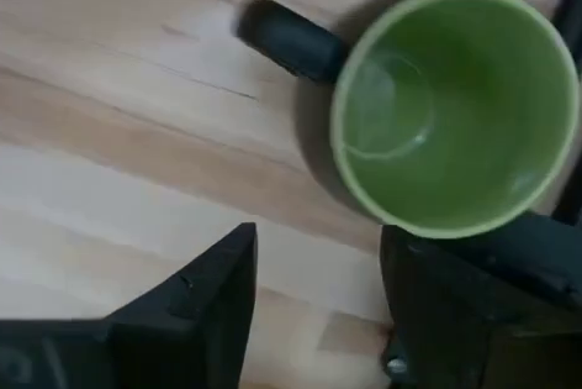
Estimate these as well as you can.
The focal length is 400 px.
[request] Looking at the gripper, is the dark green mug seen at (x=451, y=109) off to its left or its right?
A. left
B. right
[reply] B
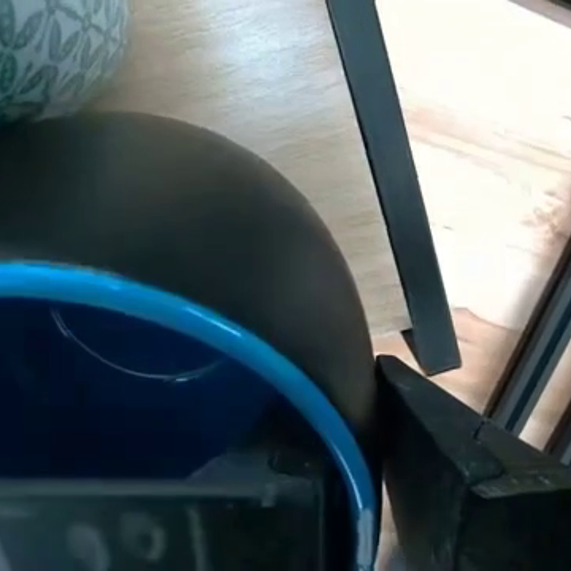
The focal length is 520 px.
[request] Looking at the gripper, is the dark blue mug seen at (x=34, y=429) off to its left or its right?
A. right
B. left
[reply] B
